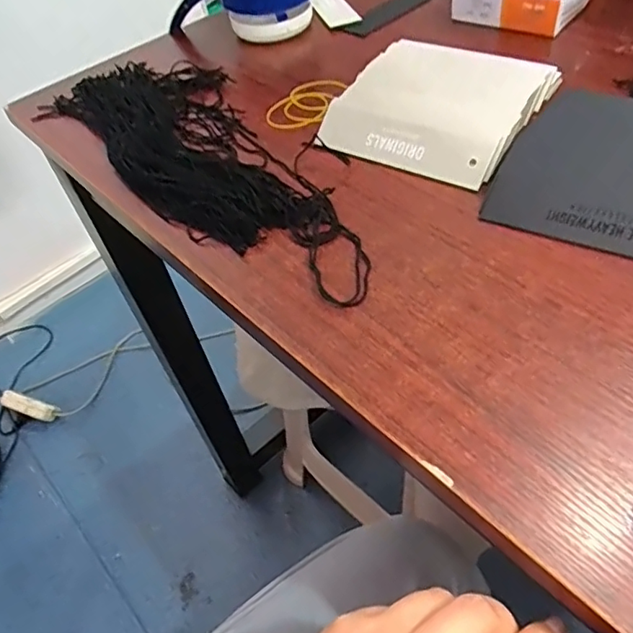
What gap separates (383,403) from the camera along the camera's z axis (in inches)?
10.44

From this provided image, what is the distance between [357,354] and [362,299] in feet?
0.13

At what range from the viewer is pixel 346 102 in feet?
1.36

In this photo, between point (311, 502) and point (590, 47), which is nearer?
point (590, 47)

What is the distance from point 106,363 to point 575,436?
119.8cm

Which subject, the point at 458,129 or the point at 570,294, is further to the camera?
the point at 458,129

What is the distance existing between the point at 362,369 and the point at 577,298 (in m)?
0.12

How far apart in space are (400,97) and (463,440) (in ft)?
0.86

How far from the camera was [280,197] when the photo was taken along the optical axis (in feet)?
1.20

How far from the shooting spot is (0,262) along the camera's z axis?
1.22 m

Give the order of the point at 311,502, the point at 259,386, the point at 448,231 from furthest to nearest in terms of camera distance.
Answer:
the point at 311,502, the point at 259,386, the point at 448,231

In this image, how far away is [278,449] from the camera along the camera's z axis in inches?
39.64

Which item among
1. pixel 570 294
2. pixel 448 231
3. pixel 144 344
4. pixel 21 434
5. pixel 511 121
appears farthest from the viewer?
pixel 144 344

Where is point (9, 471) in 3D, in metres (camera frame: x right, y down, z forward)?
(-0.599, 0.301, 1.100)

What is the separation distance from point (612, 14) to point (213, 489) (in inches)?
35.39

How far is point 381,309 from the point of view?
1.001 ft

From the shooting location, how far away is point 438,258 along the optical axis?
330mm

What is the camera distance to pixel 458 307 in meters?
0.30

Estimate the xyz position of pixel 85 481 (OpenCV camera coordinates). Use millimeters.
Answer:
(-450, 322, 1103)

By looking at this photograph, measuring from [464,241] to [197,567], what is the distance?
0.83 m

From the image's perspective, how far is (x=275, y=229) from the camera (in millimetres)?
358

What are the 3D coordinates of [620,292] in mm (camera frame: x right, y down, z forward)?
(153, -12, 294)

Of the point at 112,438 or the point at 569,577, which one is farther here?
the point at 112,438
